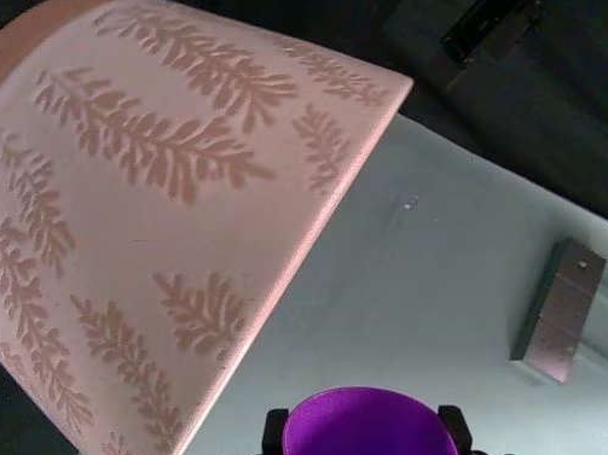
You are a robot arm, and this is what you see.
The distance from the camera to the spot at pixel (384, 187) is 87.8 cm.
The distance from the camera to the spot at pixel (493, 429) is 77.1 cm.
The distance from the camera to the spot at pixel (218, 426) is 71.1 cm.
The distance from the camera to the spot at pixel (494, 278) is 85.6 cm.
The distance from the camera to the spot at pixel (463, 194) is 90.0 cm.
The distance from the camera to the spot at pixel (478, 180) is 91.5 cm.
